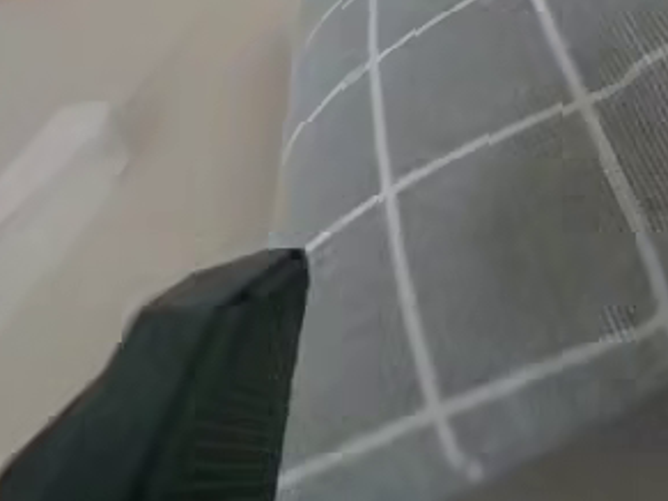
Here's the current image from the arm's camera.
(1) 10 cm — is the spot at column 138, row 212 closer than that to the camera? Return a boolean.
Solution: false
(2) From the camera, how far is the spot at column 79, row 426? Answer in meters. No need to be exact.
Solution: 0.07 m
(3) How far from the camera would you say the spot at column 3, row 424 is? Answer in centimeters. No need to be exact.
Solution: 20 cm
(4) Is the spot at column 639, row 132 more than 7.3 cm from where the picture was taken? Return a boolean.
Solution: true
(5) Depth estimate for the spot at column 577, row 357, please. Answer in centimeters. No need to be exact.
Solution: 11 cm
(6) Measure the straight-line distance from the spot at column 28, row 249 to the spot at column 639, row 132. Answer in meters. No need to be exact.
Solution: 0.18 m
